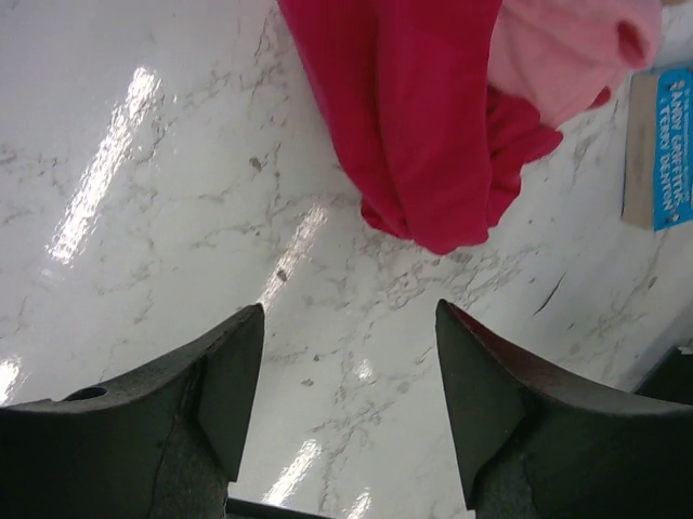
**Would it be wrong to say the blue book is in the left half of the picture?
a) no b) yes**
b

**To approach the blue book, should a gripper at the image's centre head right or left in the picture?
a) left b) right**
b

